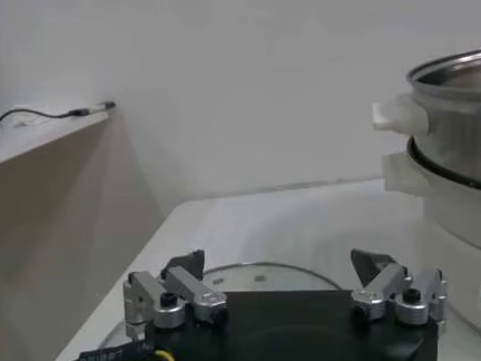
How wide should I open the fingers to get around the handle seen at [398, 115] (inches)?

Somewhere near 1.9 inches.

